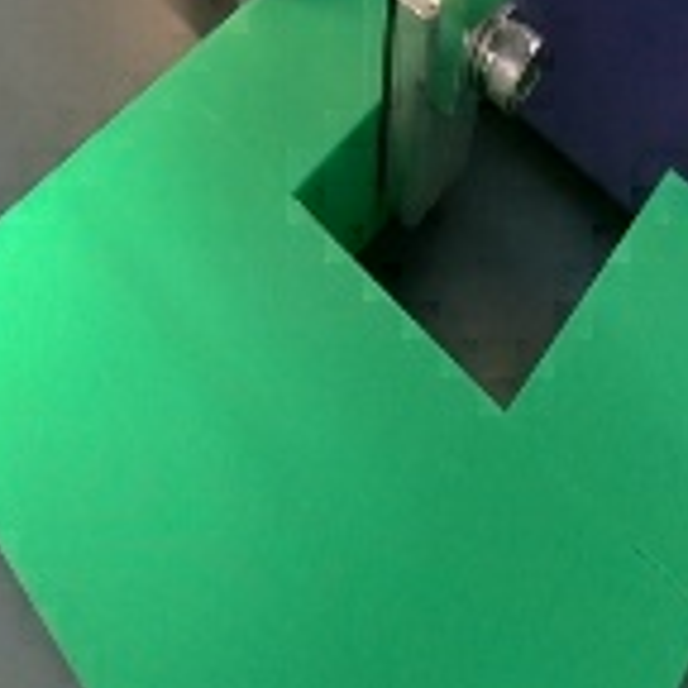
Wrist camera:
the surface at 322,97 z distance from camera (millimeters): 126
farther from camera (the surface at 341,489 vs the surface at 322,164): surface at 322,164
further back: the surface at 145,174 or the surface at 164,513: surface at 145,174
